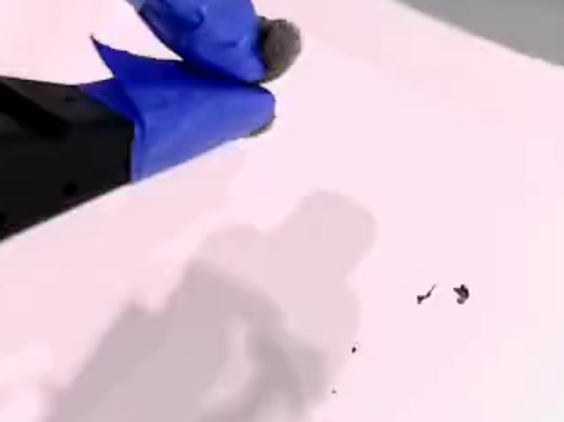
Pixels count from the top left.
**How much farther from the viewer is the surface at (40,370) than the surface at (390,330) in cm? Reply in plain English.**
The camera's distance to the surface at (40,370) is greater than its distance to the surface at (390,330) by 3.3cm.

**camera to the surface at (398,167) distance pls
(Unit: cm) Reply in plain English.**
Seen from the camera, the surface at (398,167) lies at a depth of 14.8cm.

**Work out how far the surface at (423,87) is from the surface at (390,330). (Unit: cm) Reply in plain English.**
Between the surface at (423,87) and the surface at (390,330), the distance is 5.1cm.

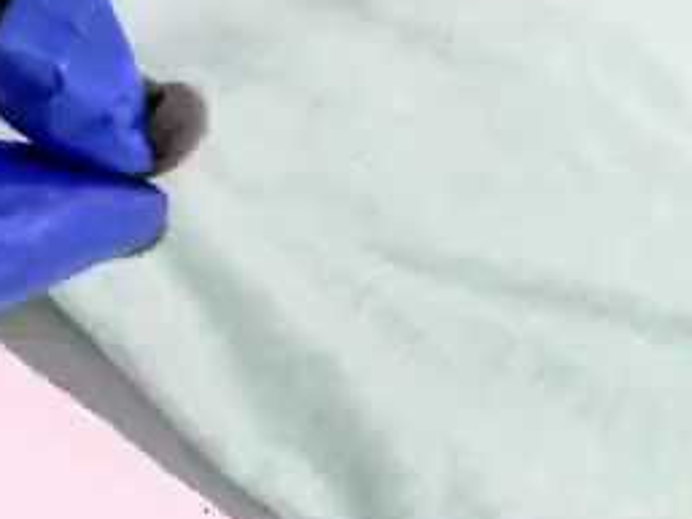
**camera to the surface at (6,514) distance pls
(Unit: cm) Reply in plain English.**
Seen from the camera, the surface at (6,514) lies at a depth of 14.3cm.

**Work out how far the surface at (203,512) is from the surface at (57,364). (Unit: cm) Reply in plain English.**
Between the surface at (203,512) and the surface at (57,364), the distance is 3.4cm.

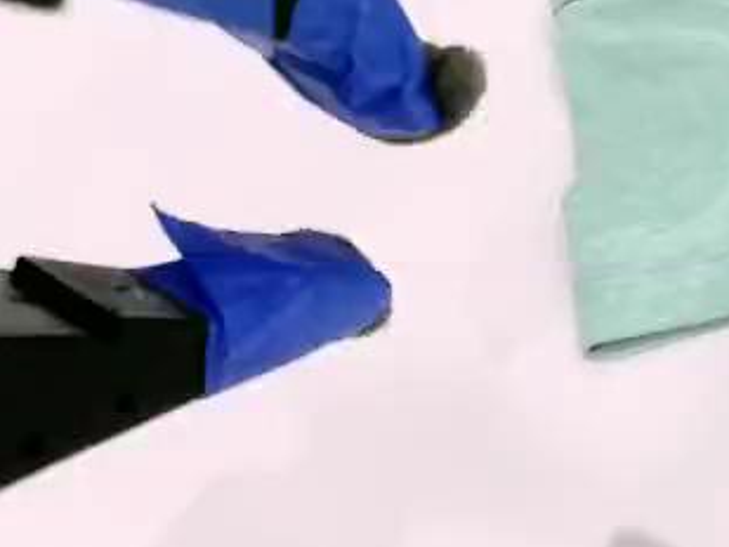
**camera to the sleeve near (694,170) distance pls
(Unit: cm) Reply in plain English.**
Seen from the camera, the sleeve near (694,170) lies at a depth of 17.8cm.

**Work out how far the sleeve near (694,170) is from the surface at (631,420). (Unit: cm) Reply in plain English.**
Between the sleeve near (694,170) and the surface at (631,420), the distance is 5.1cm.

